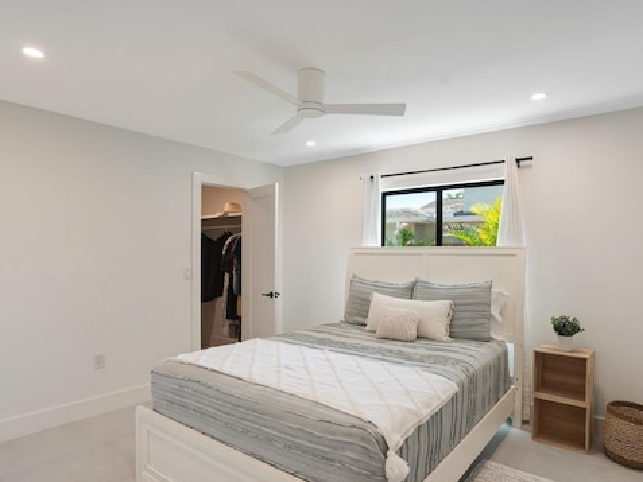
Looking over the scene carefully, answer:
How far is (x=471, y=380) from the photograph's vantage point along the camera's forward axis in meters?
2.29

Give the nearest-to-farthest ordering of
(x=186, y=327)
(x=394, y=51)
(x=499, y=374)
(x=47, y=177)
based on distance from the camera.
(x=394, y=51) → (x=499, y=374) → (x=47, y=177) → (x=186, y=327)

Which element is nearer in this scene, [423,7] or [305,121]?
[423,7]

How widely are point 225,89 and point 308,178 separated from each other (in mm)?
2228

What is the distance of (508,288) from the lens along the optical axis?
3.27 m

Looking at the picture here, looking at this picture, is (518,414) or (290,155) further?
(290,155)

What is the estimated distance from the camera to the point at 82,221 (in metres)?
3.55

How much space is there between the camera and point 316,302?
15.7 ft

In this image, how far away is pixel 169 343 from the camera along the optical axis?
13.3 ft

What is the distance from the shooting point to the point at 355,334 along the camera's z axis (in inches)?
129

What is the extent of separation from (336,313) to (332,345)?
5.54ft

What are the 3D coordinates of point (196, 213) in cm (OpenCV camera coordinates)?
(-131, -28, 432)

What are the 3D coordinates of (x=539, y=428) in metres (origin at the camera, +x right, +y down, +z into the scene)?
(1.68, 1.45, 2.92)

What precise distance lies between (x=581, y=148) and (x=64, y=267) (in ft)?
14.2

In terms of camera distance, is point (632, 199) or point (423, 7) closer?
point (423, 7)

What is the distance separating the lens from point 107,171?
12.2 ft

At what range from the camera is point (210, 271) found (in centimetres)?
559

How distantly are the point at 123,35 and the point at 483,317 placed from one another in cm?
298

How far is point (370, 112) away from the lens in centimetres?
247

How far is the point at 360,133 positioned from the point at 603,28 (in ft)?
7.00

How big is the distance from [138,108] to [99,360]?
2155 millimetres

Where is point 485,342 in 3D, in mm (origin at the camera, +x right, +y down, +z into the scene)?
(1275, 789, 2986)

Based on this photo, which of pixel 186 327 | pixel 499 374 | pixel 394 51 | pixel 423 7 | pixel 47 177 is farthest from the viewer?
pixel 186 327
